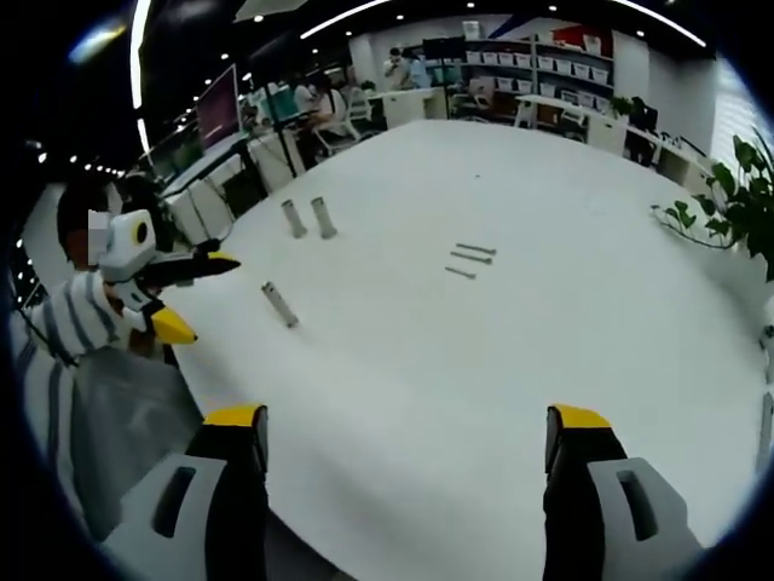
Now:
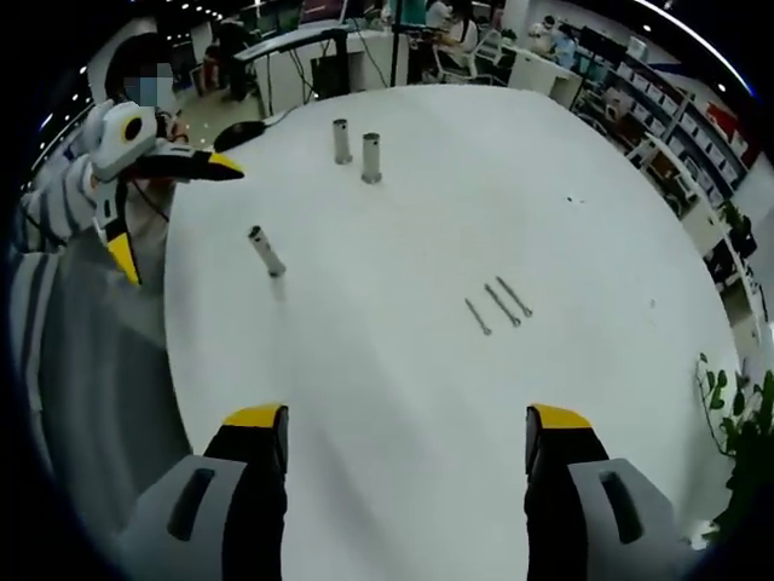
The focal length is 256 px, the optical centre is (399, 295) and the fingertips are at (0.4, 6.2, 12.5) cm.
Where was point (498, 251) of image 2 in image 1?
[447, 229]
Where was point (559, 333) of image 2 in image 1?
[524, 252]
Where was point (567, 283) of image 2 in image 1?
[510, 222]
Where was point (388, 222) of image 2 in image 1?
[358, 253]
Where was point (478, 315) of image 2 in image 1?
[459, 271]
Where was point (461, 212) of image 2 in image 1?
[406, 222]
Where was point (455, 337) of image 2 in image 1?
[451, 291]
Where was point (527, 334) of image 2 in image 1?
[501, 265]
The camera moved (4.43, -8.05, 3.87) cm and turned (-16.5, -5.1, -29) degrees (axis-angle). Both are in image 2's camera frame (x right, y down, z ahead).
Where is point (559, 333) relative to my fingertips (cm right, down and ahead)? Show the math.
In image 1: (524, 252)
Lens distortion: large, but it has little effect on this depth
With the camera's turn undone = (524, 252) rotated by (16.5, 5.1, 29) degrees = (586, 252)
Disparity in y = 252 - 333 = -81 px
Pixels from centre = 252 - 295 = -43 px
Depth = (focal length × move down - pixels from centre × move ahead) / disparity = (256 × (-8.05) - (-43) × 3.87) / (-81) = (-2060.8 - (-166.41)) / (-81) = -1894.39 / (-81) = 23.4 cm
Right of the camera ≈ 17.2 cm
Down from the camera ≈ 4.1 cm
Offset = (right, down, depth) - fingertips = (17.2, 4.1, 23.4) - (0.4, 6.2, 12.5) = (16.8, -2.1, 10.9) cm
Would the fingertips close on that exact spot? no
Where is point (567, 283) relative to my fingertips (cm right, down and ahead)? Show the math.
In image 1: (510, 222)
Lens distortion: large, but it has little effect on this depth
With the camera's turn undone = (510, 222) rotated by (16.5, 5.1, 29) degrees = (596, 214)
Disparity in y = 214 - 283 = -69 px
Pixels from centre = 214 - 295 = -81 px
Depth = (focal length × move down - pixels from centre × move ahead) / disparity = (256 × (-8.05) - (-81) × 3.87) / (-69) = (-2060.8 - (-313.47)) / (-69) = -1747.33 / (-69) = 25.3 cm
Right of the camera ≈ 19.7 cm
Down from the camera ≈ -1.4 cm
Offset = (right, down, depth) - fingertips = (19.7, -1.4, 25.3) - (0.4, 6.2, 12.5) = (19.3, -7.6, 12.8) cm
Would the fingertips close on that exact spot? no
